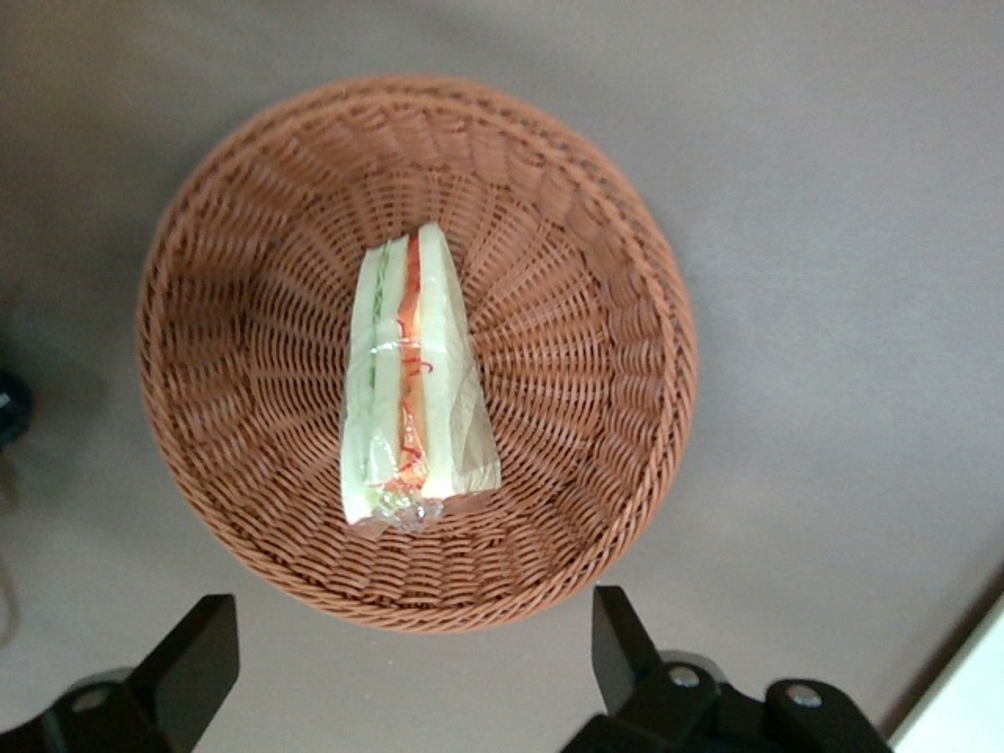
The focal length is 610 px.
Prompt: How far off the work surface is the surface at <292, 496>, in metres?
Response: 0.019 m.

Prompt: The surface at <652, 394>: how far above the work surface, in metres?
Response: 0.046 m.

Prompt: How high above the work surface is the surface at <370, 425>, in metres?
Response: 0.109 m.

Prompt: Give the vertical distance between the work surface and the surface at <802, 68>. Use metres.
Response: 0.000 m.

